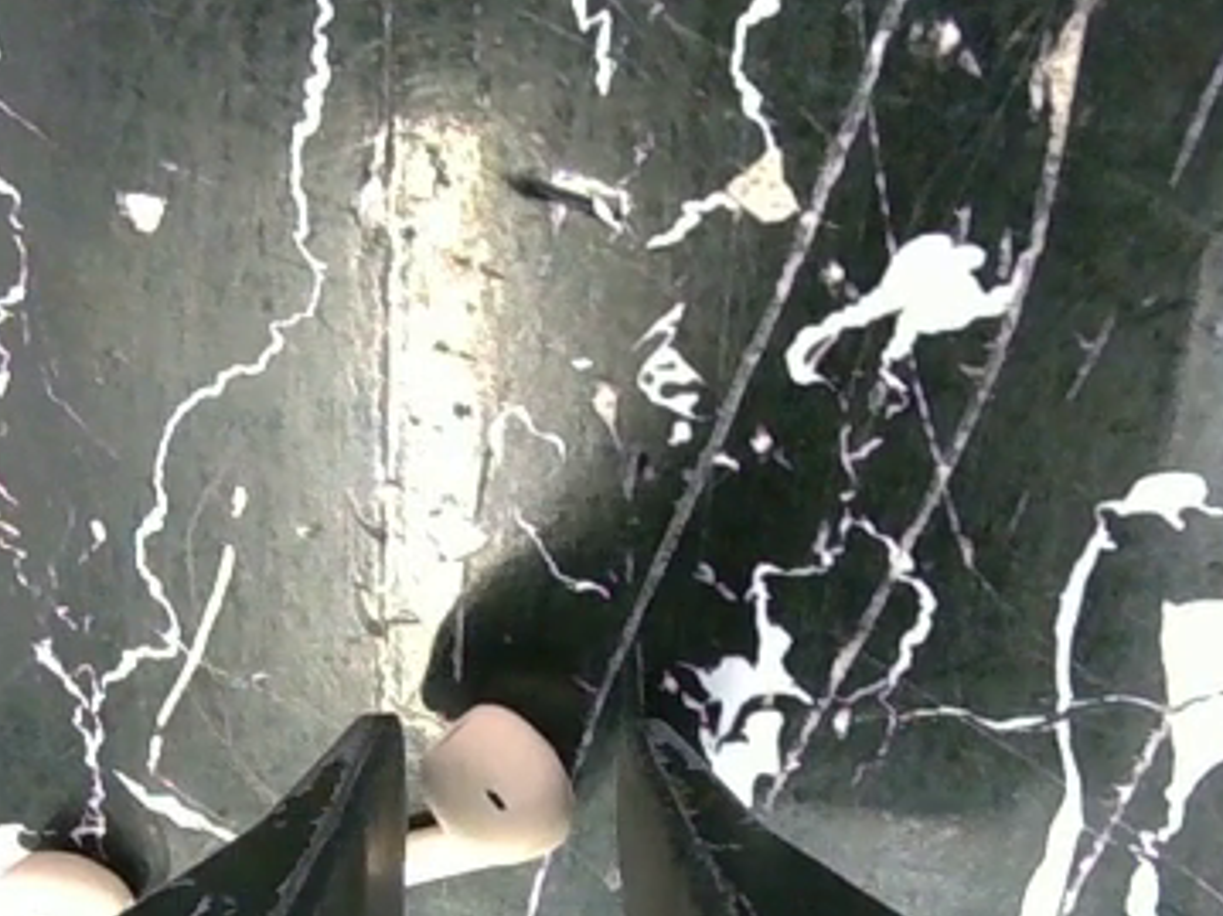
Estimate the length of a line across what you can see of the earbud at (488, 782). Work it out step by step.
Real size ~ 1.9 cm
Edges: (488, 706), (488, 866)
Size in pixels = 866 - 706 = 160 px
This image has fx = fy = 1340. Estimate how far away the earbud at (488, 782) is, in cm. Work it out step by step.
Distance from the camera = focal length * real size / size in pixels = 1340 * 1.9 / 160 = 15.9 cm
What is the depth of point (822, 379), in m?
0.131
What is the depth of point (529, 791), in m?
0.150
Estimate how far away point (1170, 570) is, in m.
0.128
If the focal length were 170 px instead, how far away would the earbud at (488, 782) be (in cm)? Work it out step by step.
Distance from the camera = focal length * real size / size in pixels = 170 * 1.9 / 160 = 2.0 cm
